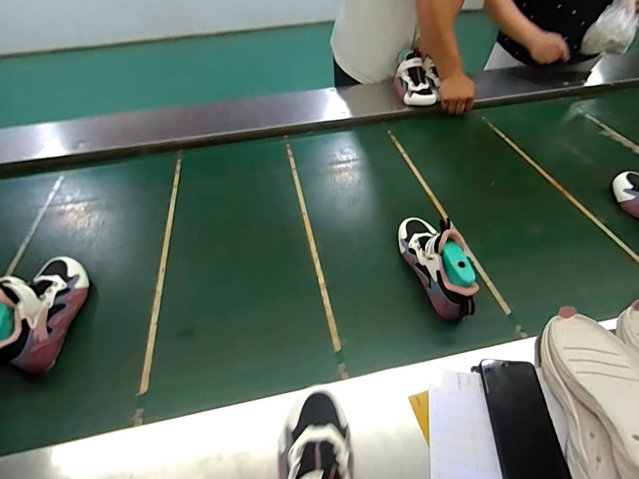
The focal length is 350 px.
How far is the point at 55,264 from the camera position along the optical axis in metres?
0.700

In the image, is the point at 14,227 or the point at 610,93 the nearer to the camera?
the point at 14,227

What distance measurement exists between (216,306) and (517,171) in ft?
2.566

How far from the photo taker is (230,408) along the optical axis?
49.7cm

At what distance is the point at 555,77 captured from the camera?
1.258m

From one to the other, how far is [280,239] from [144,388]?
0.361 meters

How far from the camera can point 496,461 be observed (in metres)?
0.415

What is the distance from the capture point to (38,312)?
0.581 meters

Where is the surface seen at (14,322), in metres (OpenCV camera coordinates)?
(-0.464, 0.128, 0.546)

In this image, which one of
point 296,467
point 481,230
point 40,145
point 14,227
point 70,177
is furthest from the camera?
point 40,145

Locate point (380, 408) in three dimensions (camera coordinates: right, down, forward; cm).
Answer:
(8.7, 23.9, 47.9)

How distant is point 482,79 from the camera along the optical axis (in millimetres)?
1193

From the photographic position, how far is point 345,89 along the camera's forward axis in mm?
1263

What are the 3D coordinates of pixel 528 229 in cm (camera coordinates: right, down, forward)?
(44.9, -2.1, 72.8)

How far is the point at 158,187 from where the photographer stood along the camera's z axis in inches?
36.20

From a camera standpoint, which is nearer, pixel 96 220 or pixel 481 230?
pixel 481 230

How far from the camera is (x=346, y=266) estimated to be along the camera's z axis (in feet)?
2.300

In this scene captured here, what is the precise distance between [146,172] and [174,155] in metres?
0.095

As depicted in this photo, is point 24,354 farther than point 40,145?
No

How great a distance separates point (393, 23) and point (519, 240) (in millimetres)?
778

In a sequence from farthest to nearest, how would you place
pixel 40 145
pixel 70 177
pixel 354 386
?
pixel 40 145 > pixel 70 177 > pixel 354 386

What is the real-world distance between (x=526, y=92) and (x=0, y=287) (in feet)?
4.664
